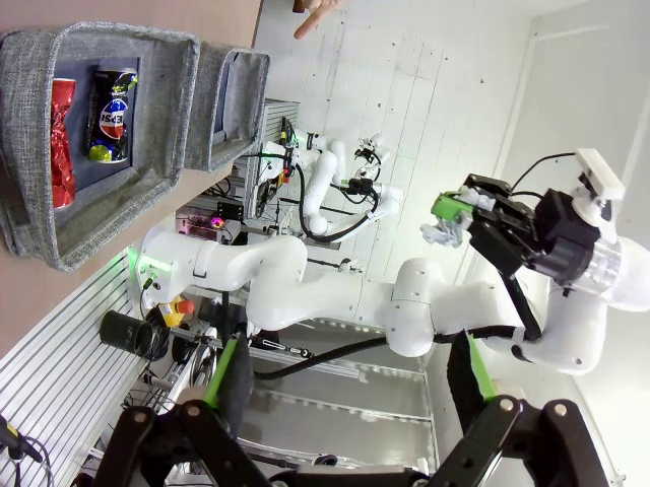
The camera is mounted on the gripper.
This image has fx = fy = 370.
1. Tell me the distance from the camera to the spot at pixel (187, 432).
About 0.3 ft.
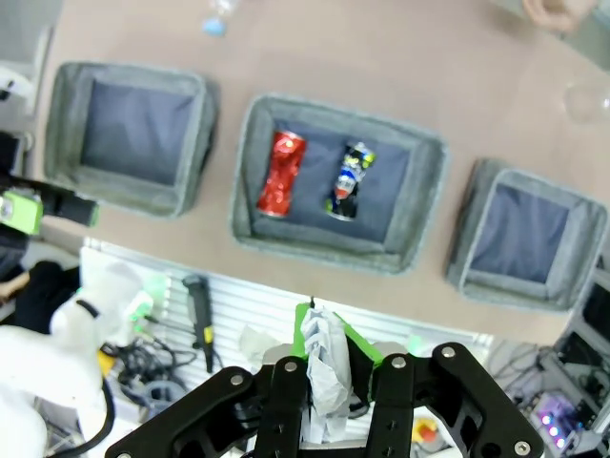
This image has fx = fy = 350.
2. Tell me the distance from the camera to the wad at (320, 372).
About 0.3 ft.
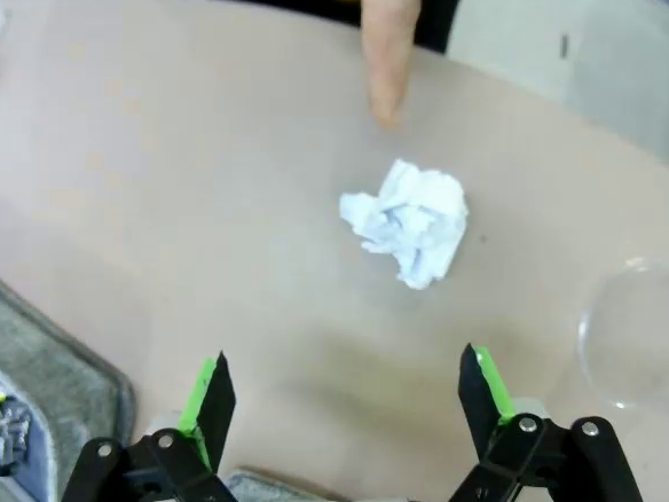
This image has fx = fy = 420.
3. Tell me the distance from the camera to the small white paper wad at (407, 236).
About 0.7 ft.
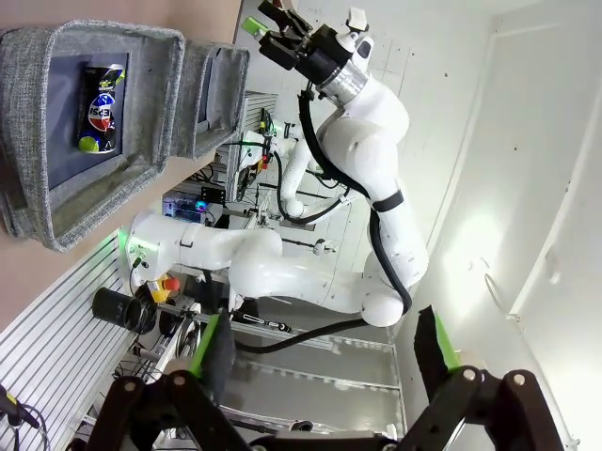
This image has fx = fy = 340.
4. Tell me the distance from the camera to the dark can at (102, 107).
About 1.1 ft.
